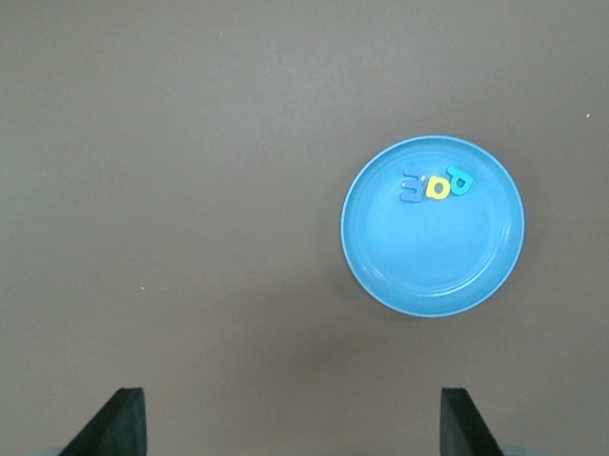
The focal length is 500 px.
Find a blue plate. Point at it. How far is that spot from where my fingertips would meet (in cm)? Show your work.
Where the fingertips would meet: at (294, 399), depth ≈ 16.4 cm
Blue plate: at (432, 211), depth ≈ 55.5 cm
Forward = object depth − fingertip depth = 55.5 − 16.4 = 39.1 cm
Right of the fingertips ≈ 12.8 cm
Down from the fingertips ≈ -6.1 cm
Distance = √(forward² + right² + down²) = √(39.1² + 12.8² + (-6.1)²) = 41.6 cm
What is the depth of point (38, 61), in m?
0.56
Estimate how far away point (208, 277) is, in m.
0.57
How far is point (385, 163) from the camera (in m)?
0.54
